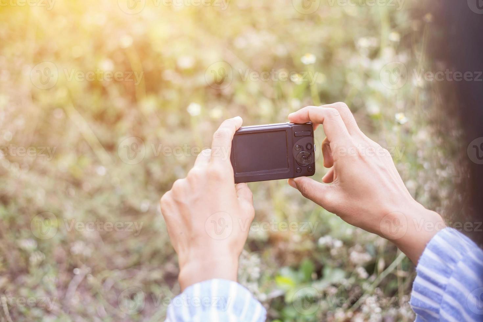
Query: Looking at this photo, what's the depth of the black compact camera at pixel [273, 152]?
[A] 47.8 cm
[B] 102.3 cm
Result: A
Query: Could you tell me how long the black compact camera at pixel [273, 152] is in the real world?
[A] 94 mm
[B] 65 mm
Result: A
